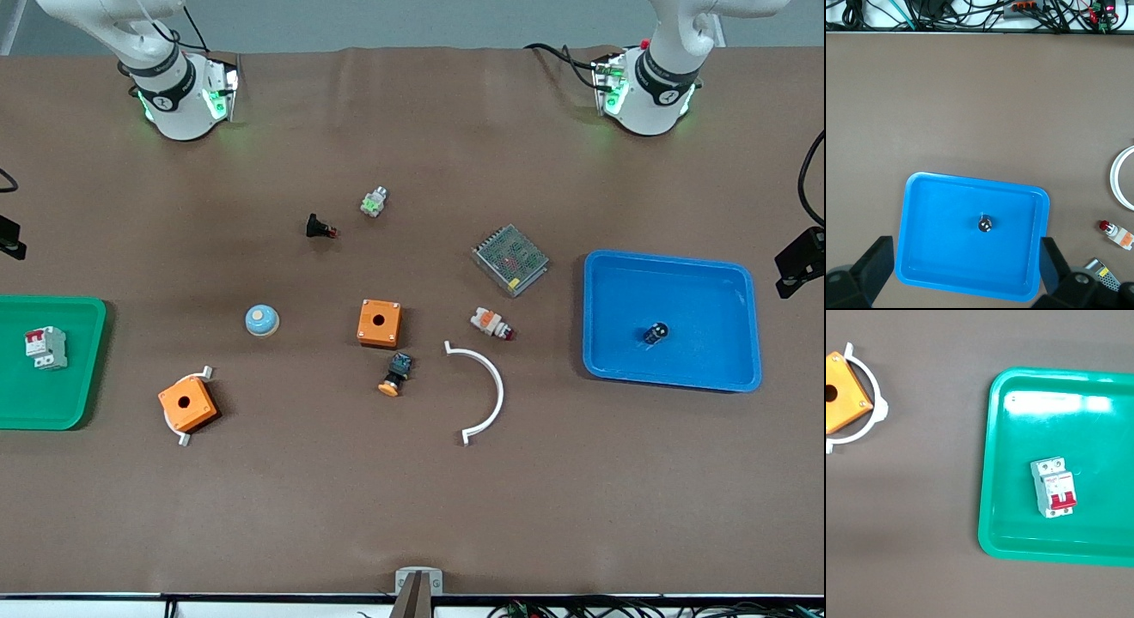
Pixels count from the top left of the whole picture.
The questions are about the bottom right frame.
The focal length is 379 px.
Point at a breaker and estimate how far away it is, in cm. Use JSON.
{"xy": [1053, 486], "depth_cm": 47.8}
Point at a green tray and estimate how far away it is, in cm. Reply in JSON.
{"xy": [1124, 406], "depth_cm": 52.1}
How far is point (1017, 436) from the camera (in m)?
0.532
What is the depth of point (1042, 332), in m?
0.508
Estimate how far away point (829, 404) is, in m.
0.467
